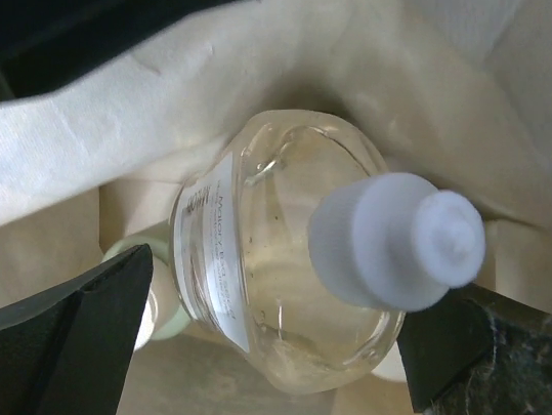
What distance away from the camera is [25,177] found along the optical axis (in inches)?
5.66

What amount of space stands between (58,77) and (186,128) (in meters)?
0.087

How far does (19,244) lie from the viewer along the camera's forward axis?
25.3cm

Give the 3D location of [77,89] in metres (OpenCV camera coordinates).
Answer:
(-0.068, -0.040, 0.134)

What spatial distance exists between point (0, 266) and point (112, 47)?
0.677ft

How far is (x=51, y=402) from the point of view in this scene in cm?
8.1

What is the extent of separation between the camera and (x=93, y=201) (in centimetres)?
32.7

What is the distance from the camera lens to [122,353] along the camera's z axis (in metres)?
0.118

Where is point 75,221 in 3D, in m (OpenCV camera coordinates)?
(-0.154, 0.011, 0.303)

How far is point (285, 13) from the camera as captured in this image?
14.1 centimetres

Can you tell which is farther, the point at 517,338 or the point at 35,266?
the point at 35,266

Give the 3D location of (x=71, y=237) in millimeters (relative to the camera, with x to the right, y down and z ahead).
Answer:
(-153, 22, 295)

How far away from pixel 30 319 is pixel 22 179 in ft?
0.278

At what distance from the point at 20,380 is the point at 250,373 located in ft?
0.728

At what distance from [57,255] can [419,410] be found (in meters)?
0.257

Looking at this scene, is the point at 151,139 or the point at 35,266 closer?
the point at 151,139

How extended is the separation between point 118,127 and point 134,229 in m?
0.231

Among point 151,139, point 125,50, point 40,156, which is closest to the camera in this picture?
point 125,50

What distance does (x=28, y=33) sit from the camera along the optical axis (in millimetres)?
70

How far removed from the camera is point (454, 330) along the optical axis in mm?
91

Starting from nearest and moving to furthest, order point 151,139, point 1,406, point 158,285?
point 1,406 < point 151,139 < point 158,285

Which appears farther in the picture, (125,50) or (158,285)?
(158,285)

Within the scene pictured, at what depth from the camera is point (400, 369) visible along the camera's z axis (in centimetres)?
18.7
